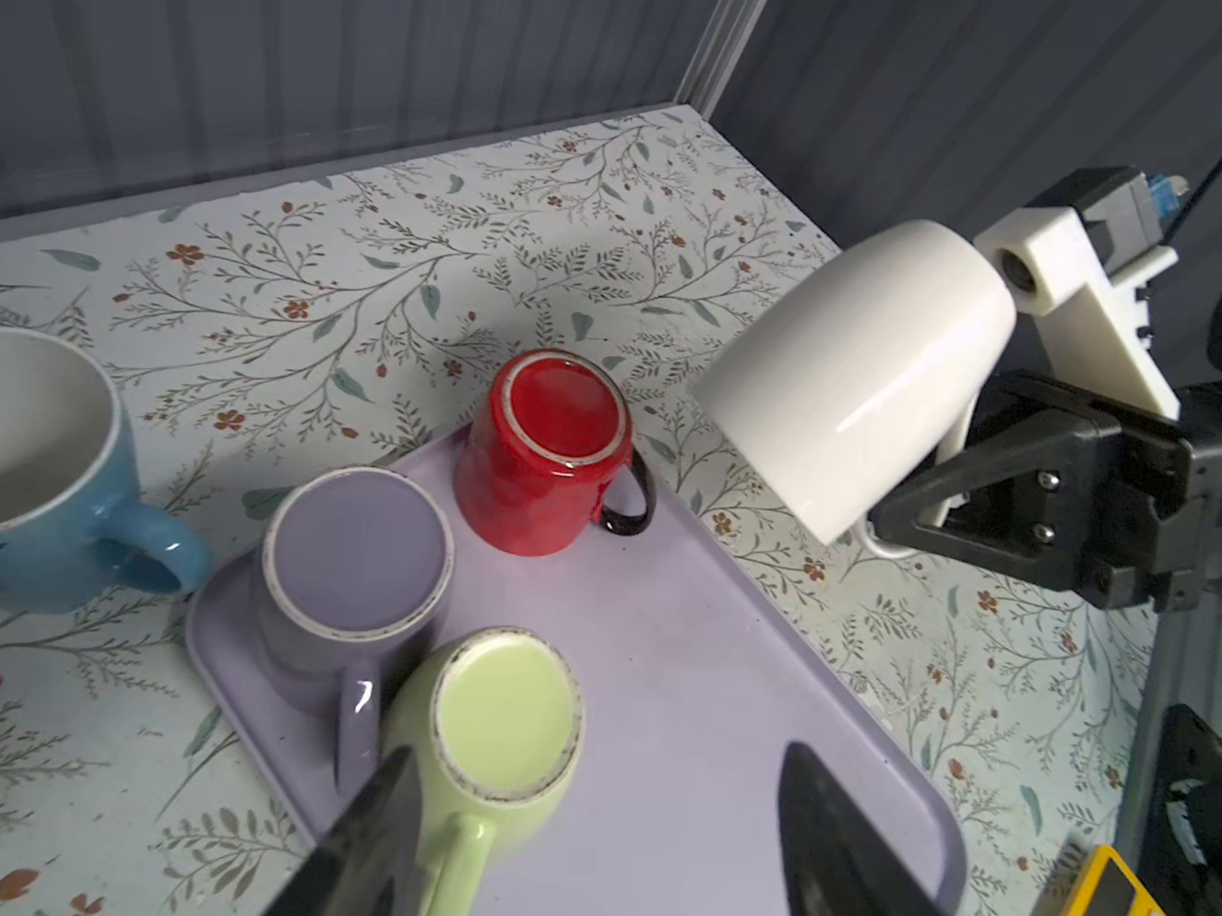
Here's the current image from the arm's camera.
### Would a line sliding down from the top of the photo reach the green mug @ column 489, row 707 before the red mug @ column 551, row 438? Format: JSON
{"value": "no"}

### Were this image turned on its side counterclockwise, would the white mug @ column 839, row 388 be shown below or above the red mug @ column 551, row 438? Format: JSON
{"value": "above"}

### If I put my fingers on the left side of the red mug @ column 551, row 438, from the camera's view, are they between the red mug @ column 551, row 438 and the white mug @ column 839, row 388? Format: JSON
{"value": "no"}

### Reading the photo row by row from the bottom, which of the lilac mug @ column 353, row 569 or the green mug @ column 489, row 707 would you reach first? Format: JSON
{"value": "the green mug"}

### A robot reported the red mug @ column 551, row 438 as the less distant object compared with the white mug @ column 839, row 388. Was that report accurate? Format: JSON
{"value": "no"}

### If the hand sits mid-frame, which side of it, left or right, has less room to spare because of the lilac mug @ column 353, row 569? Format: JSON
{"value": "left"}

